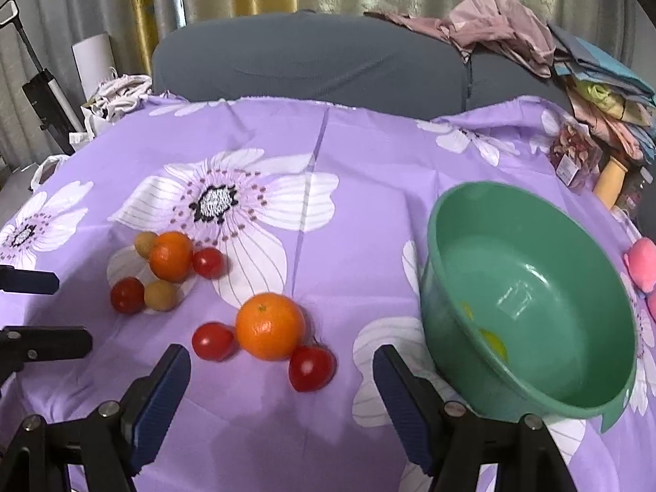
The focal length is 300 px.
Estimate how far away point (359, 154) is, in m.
0.37
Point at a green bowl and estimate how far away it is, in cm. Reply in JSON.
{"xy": [524, 266], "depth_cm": 22.0}
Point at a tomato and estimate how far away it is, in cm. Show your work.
Position in the image: (211, 341)
Endpoints: (209, 322), (218, 362)
Size in pixels = √((218 − 209)² + (362 − 322)²) = 41 px
Physical size ≈ 2.7 cm
Depth = focal length × physical size ÷ size in pixels = 300 × 2.7 ÷ 41 = 19.8 cm
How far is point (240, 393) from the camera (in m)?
0.18
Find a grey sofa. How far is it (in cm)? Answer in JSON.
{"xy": [307, 67], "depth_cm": 52.2}
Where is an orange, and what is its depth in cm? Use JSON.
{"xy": [269, 326], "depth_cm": 17.6}
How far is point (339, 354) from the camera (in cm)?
18.5
